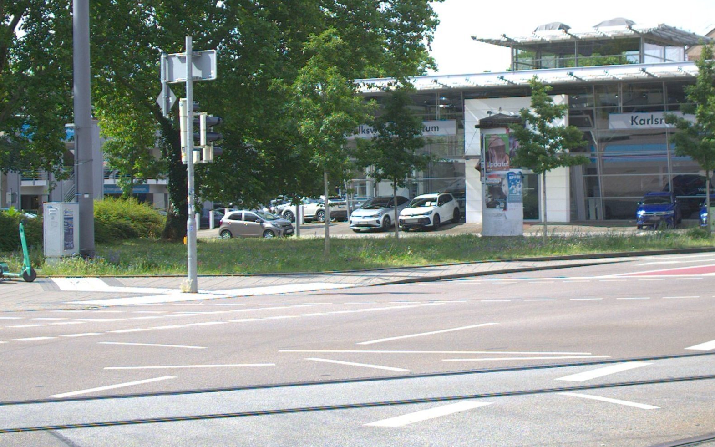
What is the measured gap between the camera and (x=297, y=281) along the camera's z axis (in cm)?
3073

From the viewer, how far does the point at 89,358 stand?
14932 mm

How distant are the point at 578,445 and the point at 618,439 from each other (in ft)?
0.97

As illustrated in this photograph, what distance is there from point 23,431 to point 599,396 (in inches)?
171

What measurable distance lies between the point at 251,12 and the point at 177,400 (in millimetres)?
37957

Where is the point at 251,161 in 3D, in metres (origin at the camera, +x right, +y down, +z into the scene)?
(-3.82, -2.22, 56.16)

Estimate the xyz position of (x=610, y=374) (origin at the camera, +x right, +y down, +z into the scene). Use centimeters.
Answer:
(215, 127, 1333)

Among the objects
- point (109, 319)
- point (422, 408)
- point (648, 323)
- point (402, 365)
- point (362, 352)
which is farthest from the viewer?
point (109, 319)

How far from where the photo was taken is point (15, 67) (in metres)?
48.2

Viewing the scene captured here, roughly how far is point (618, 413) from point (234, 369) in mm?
4213

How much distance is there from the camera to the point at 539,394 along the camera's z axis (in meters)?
12.1

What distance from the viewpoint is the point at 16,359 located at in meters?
15.0

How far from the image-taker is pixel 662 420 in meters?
10.5

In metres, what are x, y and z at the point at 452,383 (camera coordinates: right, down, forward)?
(0.78, 1.30, 12.85)

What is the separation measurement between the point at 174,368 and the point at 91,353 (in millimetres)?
1761

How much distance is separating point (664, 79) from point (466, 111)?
10.7 metres

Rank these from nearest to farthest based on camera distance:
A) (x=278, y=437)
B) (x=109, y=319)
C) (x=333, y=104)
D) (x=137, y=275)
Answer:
1. (x=278, y=437)
2. (x=109, y=319)
3. (x=137, y=275)
4. (x=333, y=104)

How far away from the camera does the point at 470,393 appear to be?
12.2 metres

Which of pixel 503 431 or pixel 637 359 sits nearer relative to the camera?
pixel 503 431

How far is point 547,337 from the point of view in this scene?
16543 mm

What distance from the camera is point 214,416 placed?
1101 centimetres

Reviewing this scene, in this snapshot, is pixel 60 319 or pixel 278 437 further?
pixel 60 319

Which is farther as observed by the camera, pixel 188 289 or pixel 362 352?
pixel 188 289
